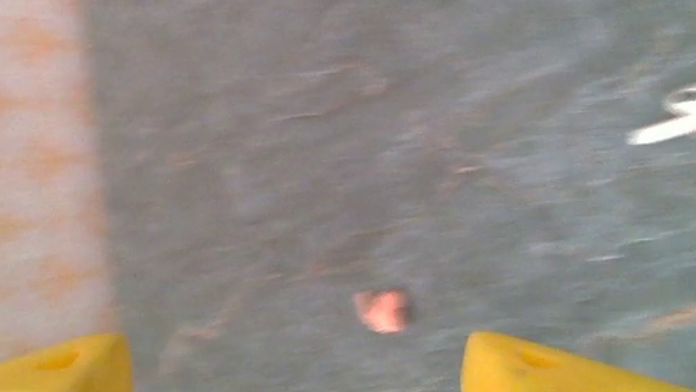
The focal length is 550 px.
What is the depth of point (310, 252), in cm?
35.6
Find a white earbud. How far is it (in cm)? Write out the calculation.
Pixel: (682, 114)
Opposite edges: (671, 93), (685, 135)
Size in pixels = √((685 − 671)² + (135 − 93)²) = 44 px
Physical size ≈ 1.6 cm
Depth = focal length × physical size / size in pixels = 550 × 1.6 / 44 = 20.0 cm
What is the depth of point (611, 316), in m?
0.223
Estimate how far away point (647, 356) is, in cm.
21.4
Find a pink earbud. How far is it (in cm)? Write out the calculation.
Pixel: (383, 308)
Opposite edges: (380, 291), (383, 334)
Size in pixels = √((383 − 380)² + (334 − 291)²) = 43 px
Physical size ≈ 2.2 cm
Depth = focal length × physical size / size in pixels = 550 × 2.2 / 43 = 28.1 cm
